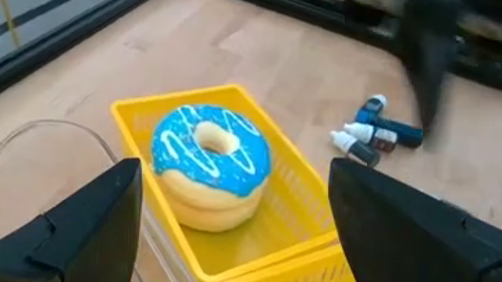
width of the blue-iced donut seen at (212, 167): 8 cm
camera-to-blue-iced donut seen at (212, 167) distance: 28 cm
